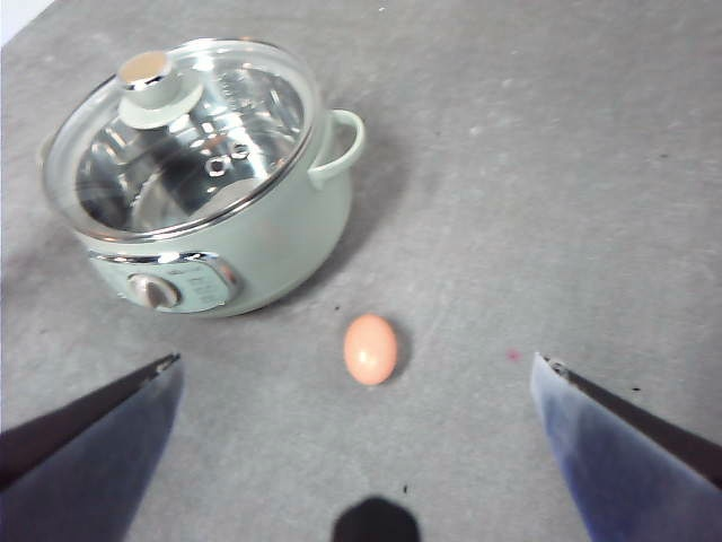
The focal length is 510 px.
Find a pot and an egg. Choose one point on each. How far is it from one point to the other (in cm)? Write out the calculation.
Pot: pixel (258, 254), depth ≈ 40.4 cm
Egg: pixel (372, 349), depth ≈ 39.8 cm
Offset across the image ≈ 11.7 cm
Depth offset = 40.4 − 39.8 = 0.6 cm
Total distance = √(offset across the image² + depth offset²) = √(11.7² + 0.6²) = 11.7 cm
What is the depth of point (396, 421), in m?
0.399
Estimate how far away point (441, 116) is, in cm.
57.9
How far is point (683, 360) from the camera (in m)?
0.384
